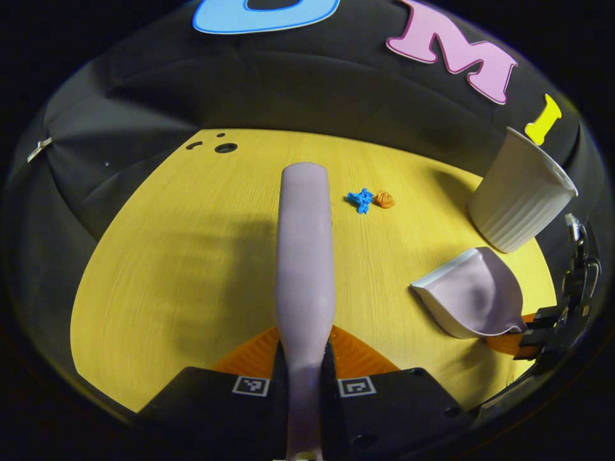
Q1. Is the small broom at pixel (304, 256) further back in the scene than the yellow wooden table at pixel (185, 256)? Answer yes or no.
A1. no

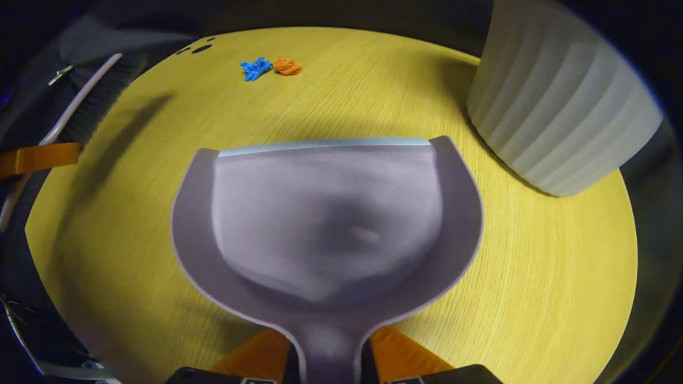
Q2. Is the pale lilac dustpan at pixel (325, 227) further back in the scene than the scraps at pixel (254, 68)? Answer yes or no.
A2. no

